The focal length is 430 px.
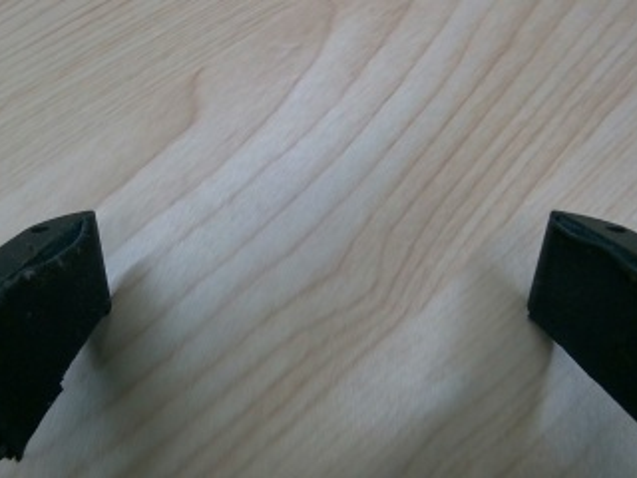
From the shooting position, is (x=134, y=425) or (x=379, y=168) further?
(x=379, y=168)

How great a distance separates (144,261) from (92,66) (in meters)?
0.06

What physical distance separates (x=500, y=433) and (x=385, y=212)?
2.03 inches

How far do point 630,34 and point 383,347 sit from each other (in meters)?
0.12

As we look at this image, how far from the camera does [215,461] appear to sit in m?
0.08

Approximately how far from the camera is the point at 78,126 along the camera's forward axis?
0.11m

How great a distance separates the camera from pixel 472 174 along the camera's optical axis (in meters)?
0.11

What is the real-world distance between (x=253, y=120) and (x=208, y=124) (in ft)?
0.04

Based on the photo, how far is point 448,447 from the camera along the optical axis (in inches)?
3.35

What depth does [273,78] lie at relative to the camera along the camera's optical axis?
117 millimetres

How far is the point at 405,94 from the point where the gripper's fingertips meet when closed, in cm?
4.4

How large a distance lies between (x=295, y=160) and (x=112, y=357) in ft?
0.20

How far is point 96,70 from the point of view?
0.11 m

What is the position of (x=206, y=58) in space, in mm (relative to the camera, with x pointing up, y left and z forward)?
(50, 31, 118)

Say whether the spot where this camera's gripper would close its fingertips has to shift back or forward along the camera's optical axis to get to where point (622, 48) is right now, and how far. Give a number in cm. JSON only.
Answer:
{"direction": "forward", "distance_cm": 2.1}

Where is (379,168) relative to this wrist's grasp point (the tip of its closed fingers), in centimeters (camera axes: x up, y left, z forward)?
(1.3, -1.8, 0.0)

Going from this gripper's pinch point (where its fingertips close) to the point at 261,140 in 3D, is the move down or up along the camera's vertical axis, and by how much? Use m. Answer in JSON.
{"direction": "up", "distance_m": 0.020}

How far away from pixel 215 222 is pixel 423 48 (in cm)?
7.7

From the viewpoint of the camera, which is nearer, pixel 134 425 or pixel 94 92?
pixel 134 425

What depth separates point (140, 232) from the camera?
9.7 centimetres

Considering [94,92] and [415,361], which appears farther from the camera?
[94,92]

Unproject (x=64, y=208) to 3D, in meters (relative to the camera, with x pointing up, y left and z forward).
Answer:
(0.007, 0.060, 0.098)

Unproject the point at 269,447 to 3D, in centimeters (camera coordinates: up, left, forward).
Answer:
(-4.0, 0.9, 8.2)

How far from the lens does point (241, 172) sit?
0.10m

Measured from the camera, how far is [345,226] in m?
0.10
